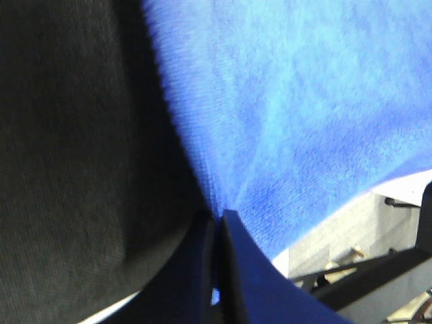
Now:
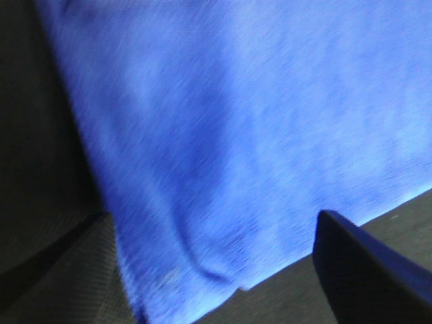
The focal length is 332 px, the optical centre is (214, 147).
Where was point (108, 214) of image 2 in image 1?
on the gripper
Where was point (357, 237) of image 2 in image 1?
on the gripper
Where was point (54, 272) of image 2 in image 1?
on the gripper
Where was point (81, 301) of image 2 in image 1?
on the gripper
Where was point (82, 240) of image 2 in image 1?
on the gripper
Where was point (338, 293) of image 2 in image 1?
on the gripper
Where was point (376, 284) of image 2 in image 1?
on the gripper
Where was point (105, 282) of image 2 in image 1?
on the gripper
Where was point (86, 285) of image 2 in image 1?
on the gripper
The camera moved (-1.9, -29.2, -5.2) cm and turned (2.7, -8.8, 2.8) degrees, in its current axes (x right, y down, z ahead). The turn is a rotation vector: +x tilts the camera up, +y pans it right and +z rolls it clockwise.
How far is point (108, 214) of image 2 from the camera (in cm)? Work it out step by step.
Same point in image 1: it moves with the camera, so can't triangulate
Estimated depth ≈ 11.3 cm
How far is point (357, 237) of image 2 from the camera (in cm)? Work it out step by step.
Same point in image 1: it moves with the camera, so can't triangulate
Estimated depth ≈ 9.6 cm
